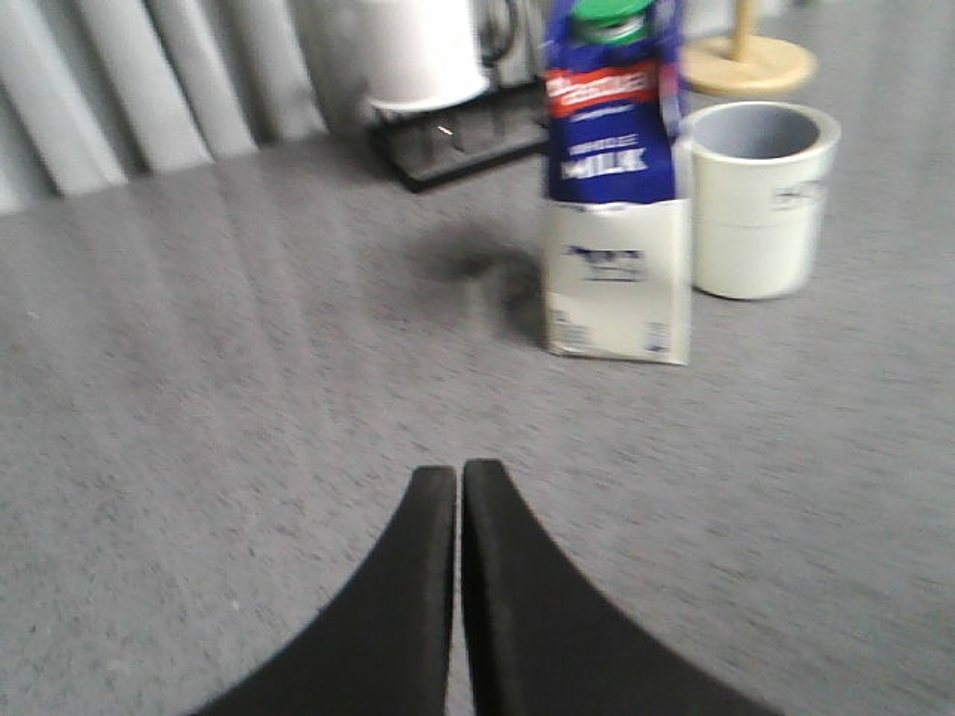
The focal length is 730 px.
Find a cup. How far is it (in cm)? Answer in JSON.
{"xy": [737, 194], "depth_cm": 41.7}
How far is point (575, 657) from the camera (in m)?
0.07
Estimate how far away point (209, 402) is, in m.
0.44
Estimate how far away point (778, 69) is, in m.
0.69
